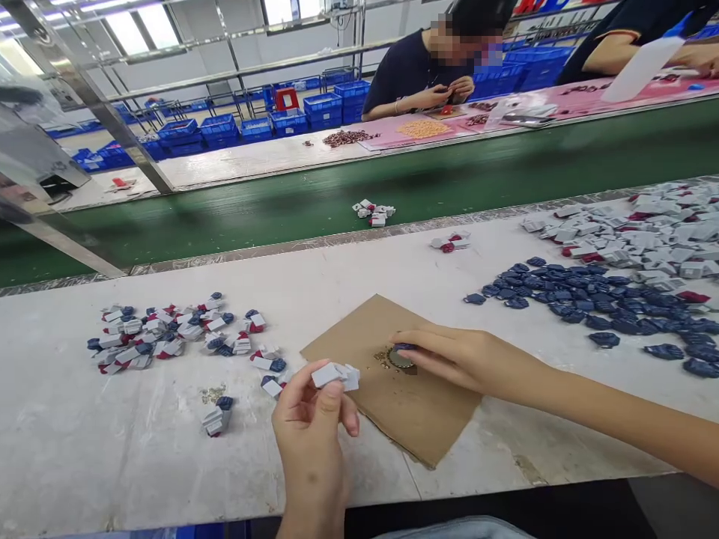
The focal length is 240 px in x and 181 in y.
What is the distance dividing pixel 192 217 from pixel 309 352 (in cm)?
65.3

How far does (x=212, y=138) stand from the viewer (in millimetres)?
2747

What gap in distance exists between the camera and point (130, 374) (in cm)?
24.4

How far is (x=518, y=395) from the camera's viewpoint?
212 millimetres

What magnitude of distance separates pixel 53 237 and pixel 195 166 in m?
0.684

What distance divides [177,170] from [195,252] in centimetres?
60.9

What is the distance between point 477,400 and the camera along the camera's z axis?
28.2 centimetres

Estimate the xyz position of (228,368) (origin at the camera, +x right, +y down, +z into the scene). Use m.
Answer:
(-0.165, 0.170, 0.269)

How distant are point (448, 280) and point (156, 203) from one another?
2.790 feet

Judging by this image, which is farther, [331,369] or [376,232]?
[376,232]

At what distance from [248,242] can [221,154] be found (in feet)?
2.457

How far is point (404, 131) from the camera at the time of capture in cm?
88.5

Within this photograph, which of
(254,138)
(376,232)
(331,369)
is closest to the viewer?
(331,369)

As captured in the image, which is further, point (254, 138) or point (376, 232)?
point (254, 138)

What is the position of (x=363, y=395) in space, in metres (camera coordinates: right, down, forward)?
(0.003, 0.183, 0.265)

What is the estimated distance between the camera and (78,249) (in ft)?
0.896

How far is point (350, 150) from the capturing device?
79.0 cm

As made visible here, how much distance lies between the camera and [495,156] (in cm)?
92.7

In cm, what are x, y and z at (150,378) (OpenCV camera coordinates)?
(-26.8, 19.1, 24.6)

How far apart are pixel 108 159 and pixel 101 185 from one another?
3.723 m

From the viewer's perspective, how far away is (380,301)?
364mm

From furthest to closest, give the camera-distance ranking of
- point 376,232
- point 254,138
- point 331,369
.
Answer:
point 254,138 → point 376,232 → point 331,369
